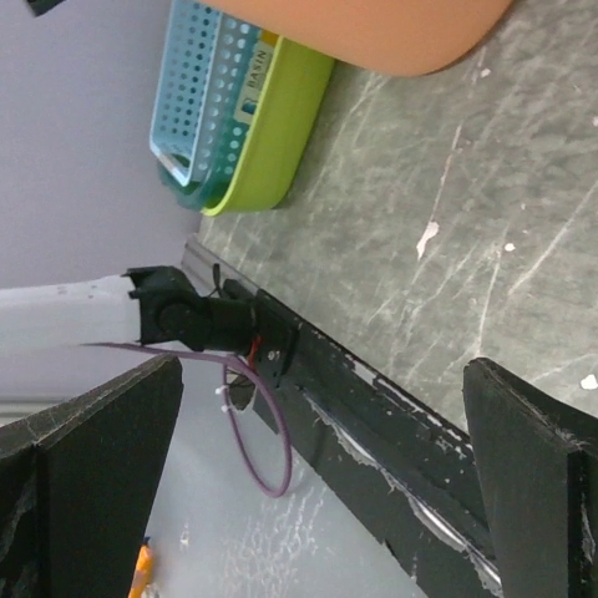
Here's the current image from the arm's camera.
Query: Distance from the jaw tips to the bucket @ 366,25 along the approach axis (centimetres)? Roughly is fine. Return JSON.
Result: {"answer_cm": 31}
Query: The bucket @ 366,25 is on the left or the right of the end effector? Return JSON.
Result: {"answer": "right"}
